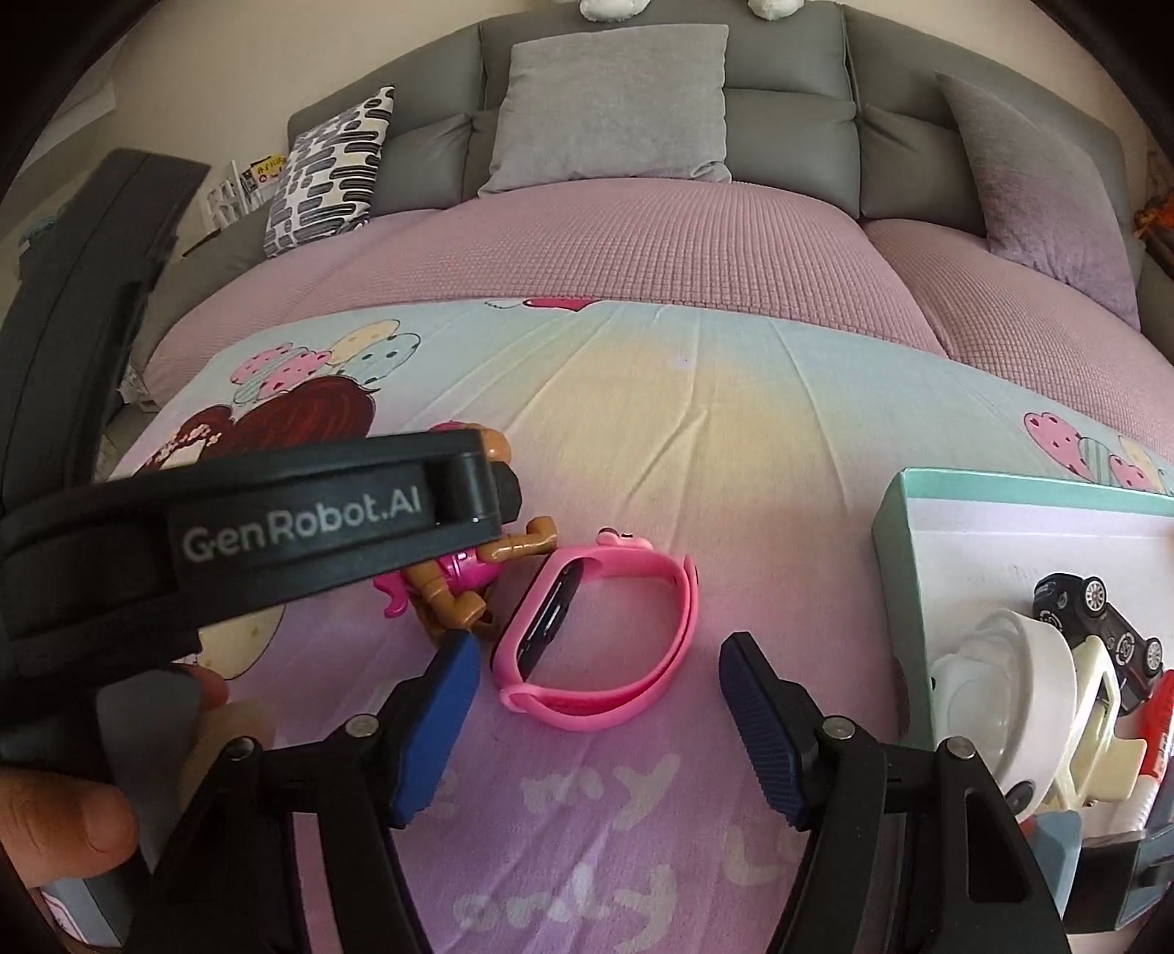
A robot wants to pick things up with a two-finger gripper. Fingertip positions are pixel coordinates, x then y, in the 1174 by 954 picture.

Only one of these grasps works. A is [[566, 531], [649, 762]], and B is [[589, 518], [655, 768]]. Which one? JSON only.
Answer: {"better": "B", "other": "blocked"}

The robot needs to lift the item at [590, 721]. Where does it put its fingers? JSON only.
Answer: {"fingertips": [[511, 743], [670, 536]]}

